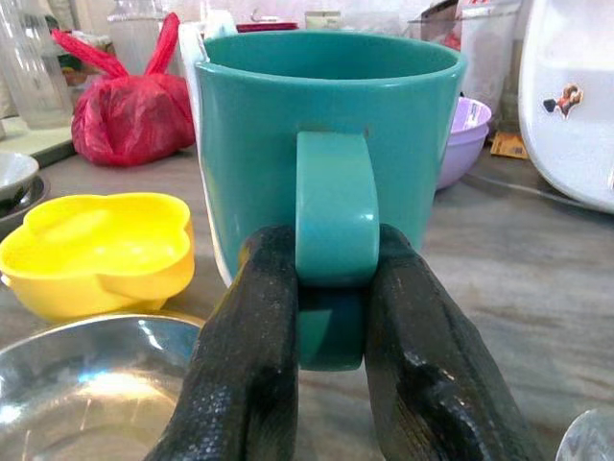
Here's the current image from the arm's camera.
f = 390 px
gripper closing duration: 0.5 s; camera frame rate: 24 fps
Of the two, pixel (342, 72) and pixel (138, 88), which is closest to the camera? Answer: Pixel (342, 72)
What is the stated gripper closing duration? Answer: 0.5 s
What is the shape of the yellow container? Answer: The yellow container has a rounded, lobed outline resembling a flower.
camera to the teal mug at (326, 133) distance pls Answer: 9.0 cm
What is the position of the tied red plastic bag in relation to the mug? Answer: The tied red plastic bag is behind the mug and to its left.
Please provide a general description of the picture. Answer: A dark two-fingered gripper is positioned at the handle of a teal mug on a grey surface, surrounded by a yellow container, a shiny metal bowl, a red plastic bag and other household items.
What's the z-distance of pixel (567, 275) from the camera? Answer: 25.3 cm
